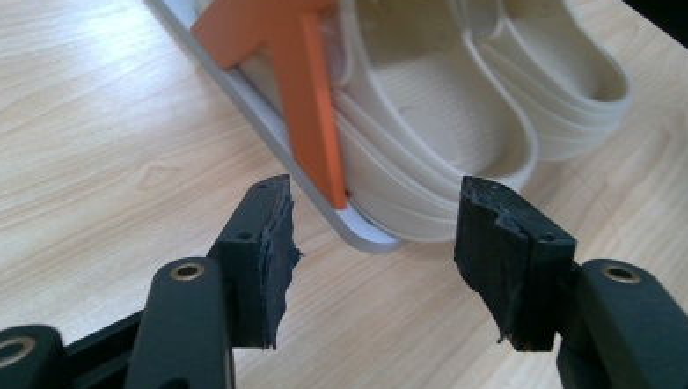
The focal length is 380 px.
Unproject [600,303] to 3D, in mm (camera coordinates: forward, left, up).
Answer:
(62, -42, -18)

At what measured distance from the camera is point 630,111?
13.97 inches

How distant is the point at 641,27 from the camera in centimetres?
47.0

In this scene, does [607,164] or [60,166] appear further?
[607,164]

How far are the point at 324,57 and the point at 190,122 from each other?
9.2 centimetres

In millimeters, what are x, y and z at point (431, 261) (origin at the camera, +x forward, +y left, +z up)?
(206, -47, -36)

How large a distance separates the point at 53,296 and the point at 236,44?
5.51 inches

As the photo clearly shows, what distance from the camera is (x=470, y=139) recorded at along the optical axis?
199 millimetres

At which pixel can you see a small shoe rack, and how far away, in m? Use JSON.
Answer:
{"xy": [365, 233], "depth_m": 0.190}

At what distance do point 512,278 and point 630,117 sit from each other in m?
0.363

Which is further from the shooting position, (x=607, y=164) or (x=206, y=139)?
(x=607, y=164)

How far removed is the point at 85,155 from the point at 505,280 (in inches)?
7.59

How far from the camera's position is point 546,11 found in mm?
260

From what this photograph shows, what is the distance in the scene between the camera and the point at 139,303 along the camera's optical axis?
0.154 m

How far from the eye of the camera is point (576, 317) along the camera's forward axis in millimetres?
70

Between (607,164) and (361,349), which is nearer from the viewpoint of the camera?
(361,349)

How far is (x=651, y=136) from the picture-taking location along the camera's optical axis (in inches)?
13.42

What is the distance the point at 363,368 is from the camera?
0.165 metres
